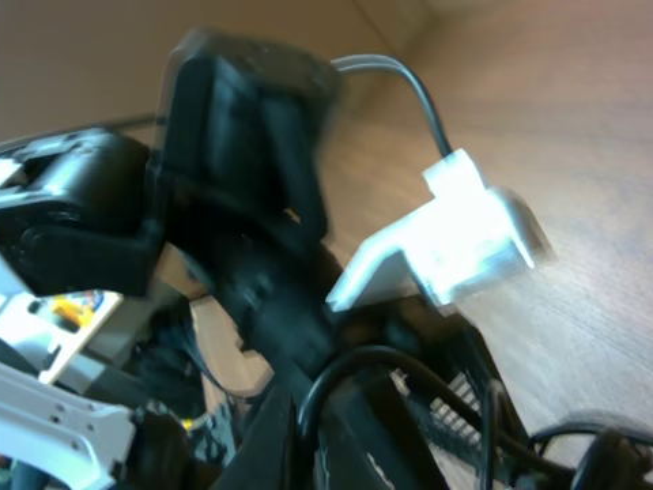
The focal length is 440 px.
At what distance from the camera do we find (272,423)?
0.238ft

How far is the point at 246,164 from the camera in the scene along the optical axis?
181mm

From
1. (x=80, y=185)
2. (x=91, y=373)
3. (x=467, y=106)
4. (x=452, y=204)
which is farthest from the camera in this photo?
(x=91, y=373)

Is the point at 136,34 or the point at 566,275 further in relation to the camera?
the point at 136,34

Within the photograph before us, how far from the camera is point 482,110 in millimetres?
586

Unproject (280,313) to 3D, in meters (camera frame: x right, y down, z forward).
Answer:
(-0.018, 0.028, 0.177)

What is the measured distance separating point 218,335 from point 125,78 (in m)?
0.489

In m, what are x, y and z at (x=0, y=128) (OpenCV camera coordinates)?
(-0.584, -0.208, 0.754)

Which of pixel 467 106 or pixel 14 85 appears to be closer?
pixel 467 106

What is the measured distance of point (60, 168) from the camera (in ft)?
0.615

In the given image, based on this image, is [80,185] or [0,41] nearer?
[80,185]

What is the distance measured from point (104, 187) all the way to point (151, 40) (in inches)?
27.43

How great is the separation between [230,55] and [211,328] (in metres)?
0.689

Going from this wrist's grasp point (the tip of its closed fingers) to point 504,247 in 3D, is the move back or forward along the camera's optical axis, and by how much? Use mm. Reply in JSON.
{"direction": "forward", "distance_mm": 48}

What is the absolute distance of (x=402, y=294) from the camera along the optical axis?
0.621 ft

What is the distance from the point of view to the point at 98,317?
6.424 feet

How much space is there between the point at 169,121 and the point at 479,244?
0.425ft

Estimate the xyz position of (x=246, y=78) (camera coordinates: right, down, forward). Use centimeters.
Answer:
(-2.9, -6.1, 16.1)

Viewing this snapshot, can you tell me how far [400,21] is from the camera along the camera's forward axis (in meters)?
0.883

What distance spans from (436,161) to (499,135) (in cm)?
8.8

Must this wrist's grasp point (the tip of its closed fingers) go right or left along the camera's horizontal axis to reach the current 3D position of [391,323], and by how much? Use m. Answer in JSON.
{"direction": "right", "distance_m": 0.031}

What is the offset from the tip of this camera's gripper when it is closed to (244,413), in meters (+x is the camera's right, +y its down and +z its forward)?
(-0.104, 0.187, 0.483)

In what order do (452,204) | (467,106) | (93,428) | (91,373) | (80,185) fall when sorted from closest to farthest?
1. (452,204)
2. (80,185)
3. (93,428)
4. (467,106)
5. (91,373)

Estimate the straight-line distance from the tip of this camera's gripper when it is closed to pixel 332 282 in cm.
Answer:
9.4

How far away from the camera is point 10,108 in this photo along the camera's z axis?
746 mm

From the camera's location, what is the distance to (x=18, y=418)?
32.5 cm

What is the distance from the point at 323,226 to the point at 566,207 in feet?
1.017
